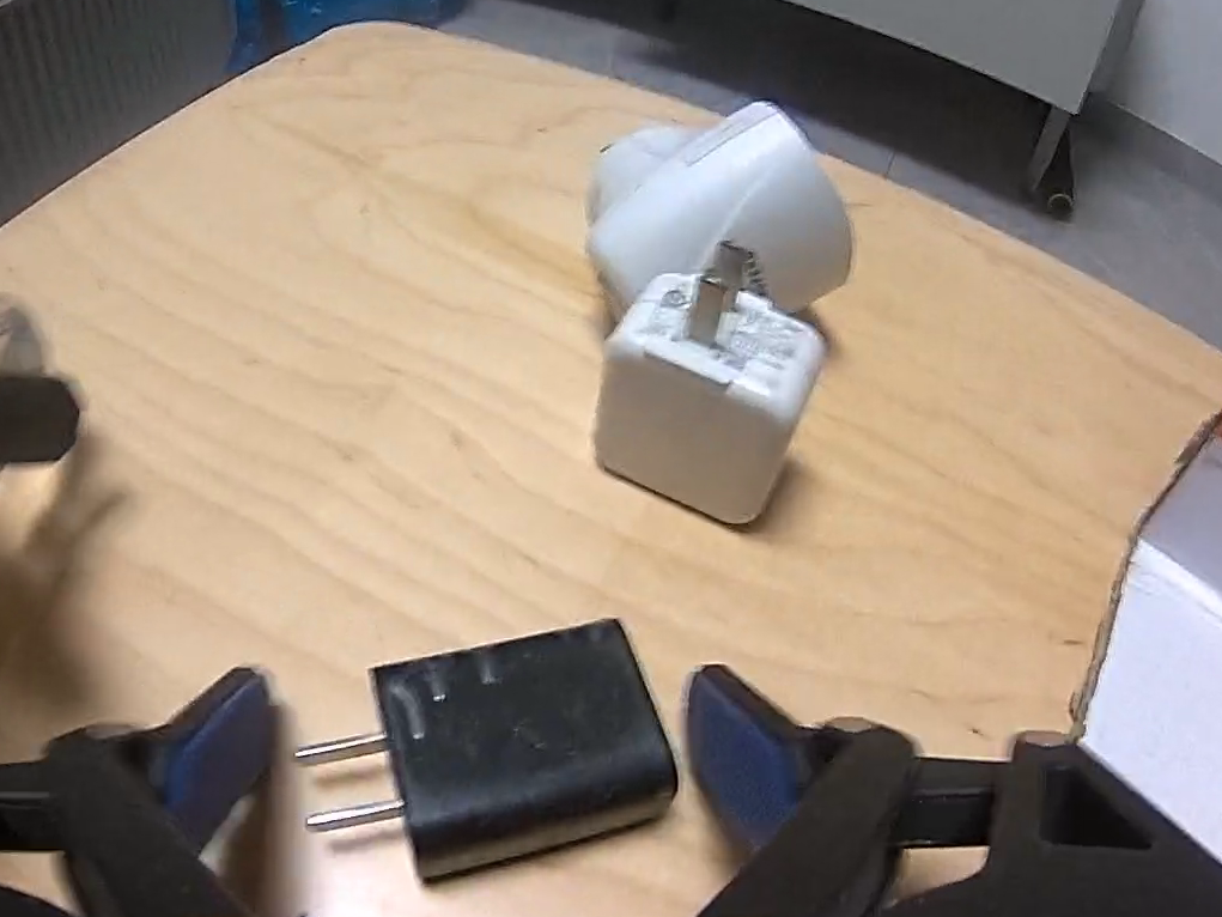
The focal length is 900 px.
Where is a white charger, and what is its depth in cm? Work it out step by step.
Location: (706, 370)
Endpoints: (613, 332), (799, 415)
Apparent size = sqrt((799 - 613)^2 + (415 - 332)^2) = 204 px
True size ≈ 3.8 cm
Distance from the camera = focal length * true size / apparent size = 900 * 3.8 / 204 = 16.8 cm
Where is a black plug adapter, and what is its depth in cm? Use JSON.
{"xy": [520, 748], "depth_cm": 12.8}
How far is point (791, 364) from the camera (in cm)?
15.8
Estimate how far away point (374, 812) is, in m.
0.14
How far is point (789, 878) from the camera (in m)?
0.06
